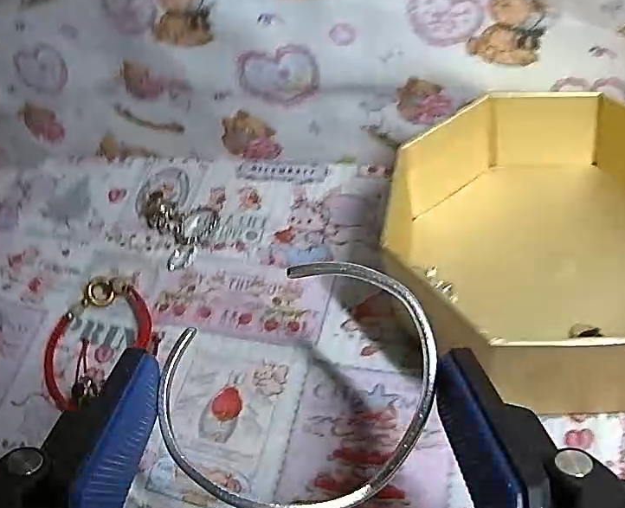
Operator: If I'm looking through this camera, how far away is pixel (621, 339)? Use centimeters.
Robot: Maybe 11.9 cm.
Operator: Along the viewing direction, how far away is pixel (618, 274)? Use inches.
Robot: Roughly 6.9 in.
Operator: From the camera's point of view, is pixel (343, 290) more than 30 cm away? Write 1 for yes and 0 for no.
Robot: 0
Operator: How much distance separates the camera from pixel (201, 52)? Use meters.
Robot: Estimated at 0.215 m.
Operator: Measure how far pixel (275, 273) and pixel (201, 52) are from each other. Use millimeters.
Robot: That's roughly 100 mm.
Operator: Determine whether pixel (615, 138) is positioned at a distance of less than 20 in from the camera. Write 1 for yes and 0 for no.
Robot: 1
